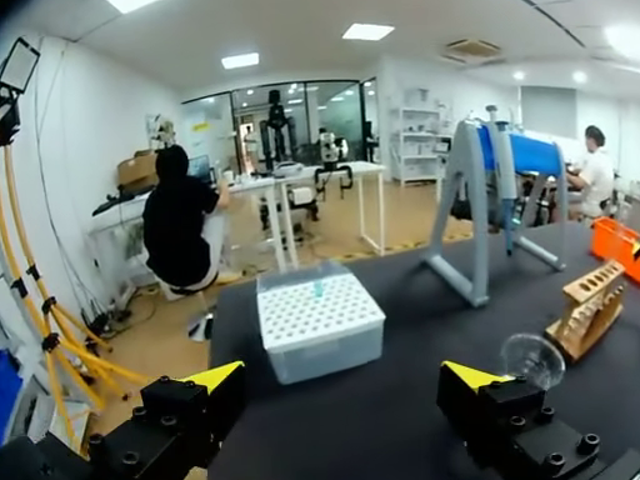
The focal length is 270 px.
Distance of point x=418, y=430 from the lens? 19.3 cm
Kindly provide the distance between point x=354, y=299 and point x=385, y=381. 10.3 cm
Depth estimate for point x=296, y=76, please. 494.1 cm
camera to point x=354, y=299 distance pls 30.3 cm
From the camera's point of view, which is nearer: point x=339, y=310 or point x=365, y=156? Point x=339, y=310
